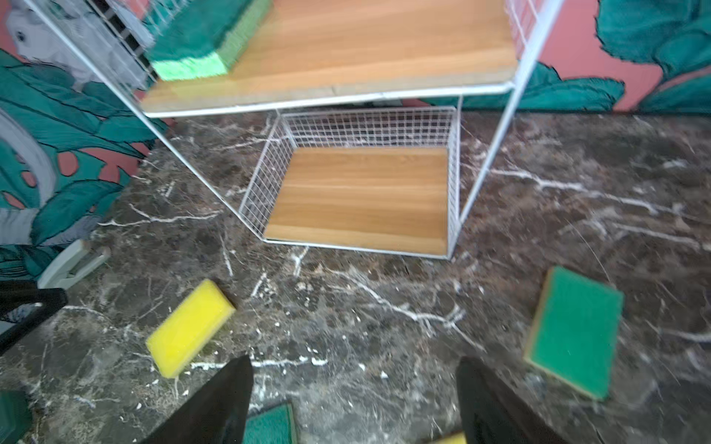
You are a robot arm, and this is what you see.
To widen the gripper's gap from the soft yellow foam sponge located at (x=183, y=333), is a move to the left or to the right needed?
=> Right
Is the shelved green sponge located at (x=201, y=43) farther from the gripper's fingertips than 16 cm, taking the shortest straight path? True or false?
=> True
Along the camera's depth axis, is the soft yellow foam sponge located at (x=183, y=333) farther or closer than the shelved green sponge located at (x=201, y=43)?
=> Farther
To place the soft yellow foam sponge located at (x=183, y=333) at the shelved green sponge located at (x=201, y=43), would a person move it down or up in the picture?
=> Up
